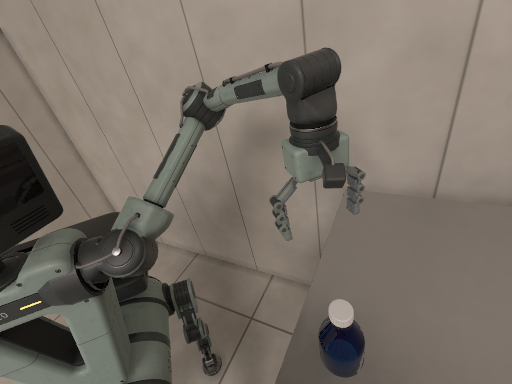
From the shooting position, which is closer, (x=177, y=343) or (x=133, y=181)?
(x=177, y=343)

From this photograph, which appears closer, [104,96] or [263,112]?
[263,112]

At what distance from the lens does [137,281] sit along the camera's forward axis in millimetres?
829

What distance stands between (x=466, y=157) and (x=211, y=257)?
1.542 m

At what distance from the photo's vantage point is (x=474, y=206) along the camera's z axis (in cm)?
62.2

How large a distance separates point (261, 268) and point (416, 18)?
4.638 ft

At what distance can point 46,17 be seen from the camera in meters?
1.227

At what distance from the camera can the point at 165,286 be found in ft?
3.264

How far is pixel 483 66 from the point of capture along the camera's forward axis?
26.16 inches

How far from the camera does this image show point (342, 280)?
53.0 cm

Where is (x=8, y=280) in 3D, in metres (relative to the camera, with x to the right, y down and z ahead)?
(-0.421, 0.151, 0.454)

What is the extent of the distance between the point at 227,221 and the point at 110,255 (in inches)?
42.38

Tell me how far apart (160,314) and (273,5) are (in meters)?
1.027

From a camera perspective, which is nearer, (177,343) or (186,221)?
(177,343)

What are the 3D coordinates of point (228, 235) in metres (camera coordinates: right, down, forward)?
(-0.168, 0.265, 1.624)

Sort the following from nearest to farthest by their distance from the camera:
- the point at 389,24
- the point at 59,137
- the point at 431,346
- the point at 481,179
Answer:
the point at 431,346 → the point at 389,24 → the point at 481,179 → the point at 59,137

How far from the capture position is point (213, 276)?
5.705 feet

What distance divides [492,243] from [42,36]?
6.314 feet

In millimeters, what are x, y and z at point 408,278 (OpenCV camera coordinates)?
(291, 165, 508)

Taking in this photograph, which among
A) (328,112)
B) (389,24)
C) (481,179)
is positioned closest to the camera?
(328,112)

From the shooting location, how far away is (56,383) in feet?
1.930

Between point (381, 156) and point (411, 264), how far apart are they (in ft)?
1.582

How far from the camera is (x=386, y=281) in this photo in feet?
1.677
